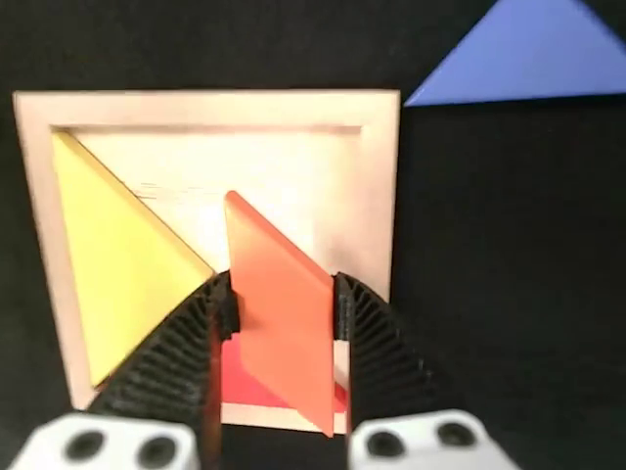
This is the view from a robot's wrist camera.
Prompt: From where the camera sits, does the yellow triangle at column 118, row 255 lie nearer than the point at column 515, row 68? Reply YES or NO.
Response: NO.

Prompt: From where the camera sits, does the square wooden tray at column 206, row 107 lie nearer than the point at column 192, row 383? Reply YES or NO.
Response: NO.

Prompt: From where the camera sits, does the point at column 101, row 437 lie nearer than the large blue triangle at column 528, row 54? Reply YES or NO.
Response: YES.

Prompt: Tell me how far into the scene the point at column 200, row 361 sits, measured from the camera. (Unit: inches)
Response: Depth: 3.7 in.

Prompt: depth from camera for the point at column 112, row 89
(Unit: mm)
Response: Maybe 148 mm.

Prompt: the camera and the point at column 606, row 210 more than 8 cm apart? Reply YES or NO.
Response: YES.

